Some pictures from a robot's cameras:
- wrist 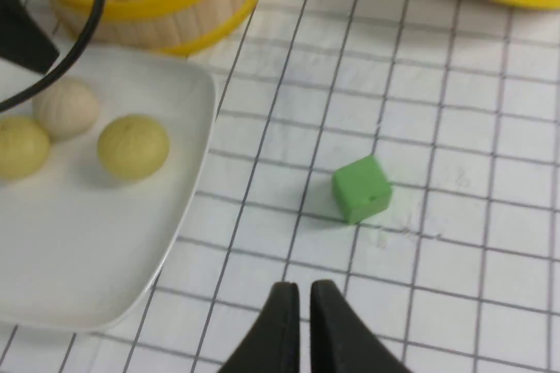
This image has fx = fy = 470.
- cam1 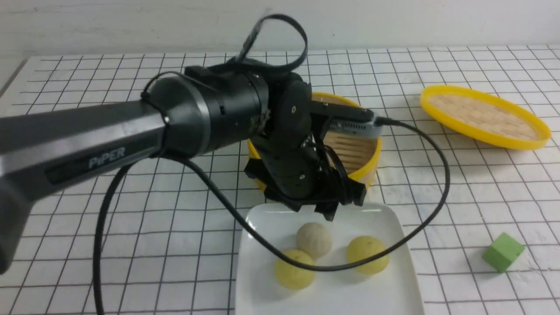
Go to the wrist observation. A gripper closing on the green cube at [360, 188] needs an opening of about 4.2 cm.
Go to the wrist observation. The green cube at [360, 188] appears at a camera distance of 33.4 cm.
